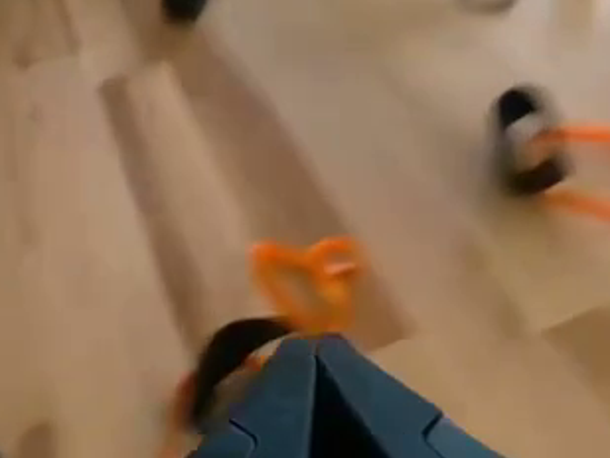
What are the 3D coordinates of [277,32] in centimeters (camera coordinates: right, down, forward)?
(-1.8, -12.0, 39.6)

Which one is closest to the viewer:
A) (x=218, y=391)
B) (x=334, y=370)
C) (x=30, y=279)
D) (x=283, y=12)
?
(x=334, y=370)

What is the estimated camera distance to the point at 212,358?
0.227 metres

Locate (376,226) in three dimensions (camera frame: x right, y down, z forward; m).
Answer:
(0.031, -0.001, 0.291)

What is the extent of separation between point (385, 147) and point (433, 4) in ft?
0.426

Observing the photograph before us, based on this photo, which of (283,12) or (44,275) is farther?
(283,12)

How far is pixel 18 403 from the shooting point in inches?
9.57

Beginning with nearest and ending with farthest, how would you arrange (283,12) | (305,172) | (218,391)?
(218,391)
(305,172)
(283,12)

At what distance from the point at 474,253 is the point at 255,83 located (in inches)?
6.41

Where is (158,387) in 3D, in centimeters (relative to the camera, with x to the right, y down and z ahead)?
(-5.7, 6.2, 24.4)

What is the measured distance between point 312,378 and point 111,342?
0.639 feet

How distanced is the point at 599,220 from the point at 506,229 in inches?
1.54

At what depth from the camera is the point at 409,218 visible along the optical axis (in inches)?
11.52

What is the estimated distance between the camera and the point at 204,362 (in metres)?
0.226

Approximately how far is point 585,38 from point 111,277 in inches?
11.25

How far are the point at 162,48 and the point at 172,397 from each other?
9.40 inches

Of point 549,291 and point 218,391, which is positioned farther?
point 549,291

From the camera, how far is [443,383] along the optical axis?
239 millimetres

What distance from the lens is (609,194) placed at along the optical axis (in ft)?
0.961

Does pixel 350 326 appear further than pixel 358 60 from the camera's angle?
No

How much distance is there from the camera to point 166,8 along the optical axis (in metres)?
0.410

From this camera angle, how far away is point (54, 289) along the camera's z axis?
10.97 inches

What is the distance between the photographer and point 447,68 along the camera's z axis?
361mm
